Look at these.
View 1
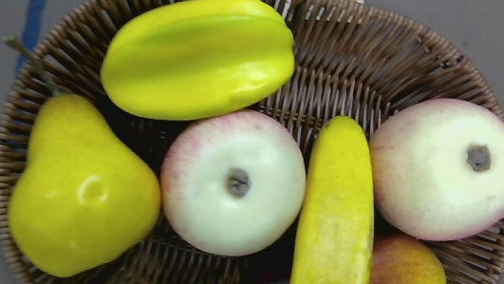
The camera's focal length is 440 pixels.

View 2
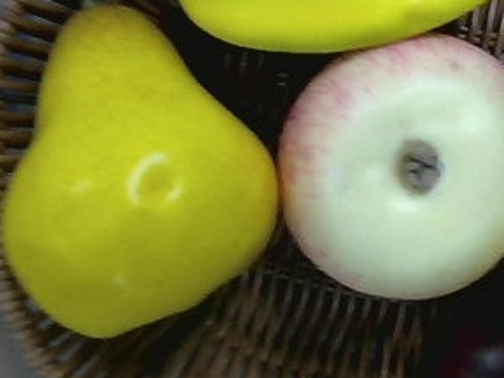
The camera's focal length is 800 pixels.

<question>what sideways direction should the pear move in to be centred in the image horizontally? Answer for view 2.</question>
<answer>right</answer>
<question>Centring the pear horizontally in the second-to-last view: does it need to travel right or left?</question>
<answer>right</answer>
